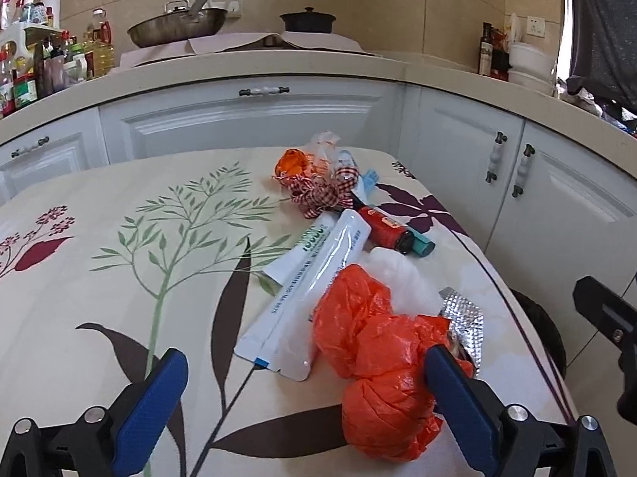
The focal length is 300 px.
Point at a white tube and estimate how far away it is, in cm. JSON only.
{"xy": [289, 351], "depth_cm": 15.3}
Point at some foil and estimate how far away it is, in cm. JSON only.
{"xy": [467, 320], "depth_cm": 16.3}
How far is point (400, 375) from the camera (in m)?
0.103
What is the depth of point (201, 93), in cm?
55.3
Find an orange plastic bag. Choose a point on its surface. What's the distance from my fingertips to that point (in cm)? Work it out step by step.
Where the fingertips would meet: pixel (304, 346), depth ≈ 13.1 cm
Orange plastic bag: pixel (353, 298), depth ≈ 13.7 cm
Forward = object depth - fingertip depth = 13.7 - 13.1 = 0.6 cm
Right of the fingertips ≈ 2.3 cm
Down from the fingertips ≈ -2.1 cm
Distance = √(forward² + right² + down²) = √(0.6² + 2.3² + (-2.1)²) = 3.2 cm
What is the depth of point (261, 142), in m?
0.683
